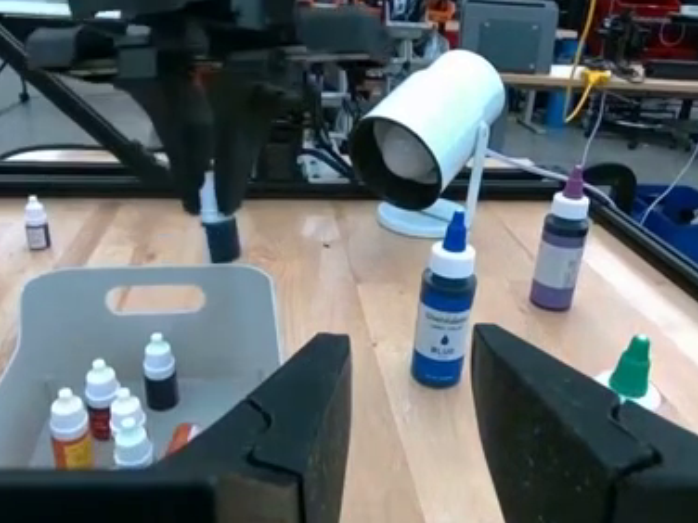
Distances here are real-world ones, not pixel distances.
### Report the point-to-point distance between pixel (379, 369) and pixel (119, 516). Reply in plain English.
My estimate is 37 cm.

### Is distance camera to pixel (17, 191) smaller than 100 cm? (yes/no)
Yes

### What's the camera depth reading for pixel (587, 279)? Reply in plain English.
About 53 cm from the camera.

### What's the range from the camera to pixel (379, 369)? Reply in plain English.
Its depth is about 40 cm.

